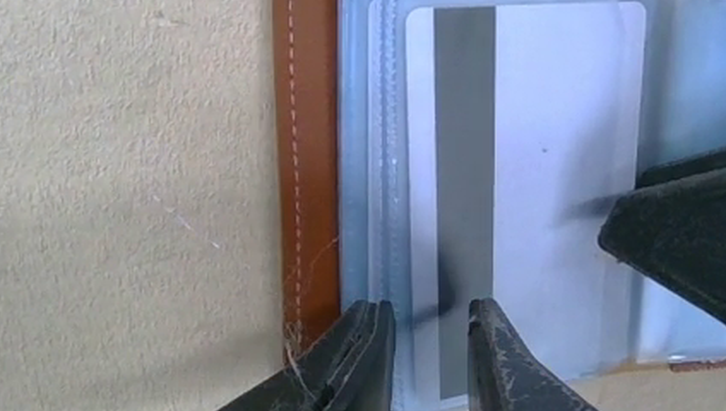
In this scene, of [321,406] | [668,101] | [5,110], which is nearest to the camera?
[321,406]

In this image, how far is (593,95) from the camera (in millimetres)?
153

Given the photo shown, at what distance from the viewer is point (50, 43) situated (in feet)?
0.449

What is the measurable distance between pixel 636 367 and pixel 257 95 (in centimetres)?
11.8

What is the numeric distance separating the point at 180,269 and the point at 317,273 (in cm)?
2.7

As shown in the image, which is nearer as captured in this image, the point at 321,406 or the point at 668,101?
the point at 321,406

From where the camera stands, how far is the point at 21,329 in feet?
0.494

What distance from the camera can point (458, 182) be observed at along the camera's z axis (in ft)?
0.497

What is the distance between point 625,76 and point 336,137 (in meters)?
0.064

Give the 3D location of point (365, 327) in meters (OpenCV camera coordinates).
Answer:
(0.001, 0.020, 0.123)

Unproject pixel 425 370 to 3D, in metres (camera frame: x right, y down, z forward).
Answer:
(0.014, 0.036, 0.163)

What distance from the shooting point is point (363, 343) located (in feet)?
0.381

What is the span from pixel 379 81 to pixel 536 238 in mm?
50

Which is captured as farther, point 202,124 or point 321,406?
point 202,124

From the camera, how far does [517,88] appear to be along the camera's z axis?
148 mm

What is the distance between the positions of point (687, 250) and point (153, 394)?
113mm

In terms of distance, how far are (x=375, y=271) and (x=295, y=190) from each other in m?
0.023

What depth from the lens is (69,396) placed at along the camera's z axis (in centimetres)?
15.7

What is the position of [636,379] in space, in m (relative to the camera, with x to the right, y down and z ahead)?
(0.074, 0.047, 0.192)

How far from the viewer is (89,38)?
0.138 metres

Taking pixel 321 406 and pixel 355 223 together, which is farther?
pixel 355 223

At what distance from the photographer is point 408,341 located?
160mm

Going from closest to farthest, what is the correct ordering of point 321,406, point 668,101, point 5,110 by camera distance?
point 321,406, point 5,110, point 668,101
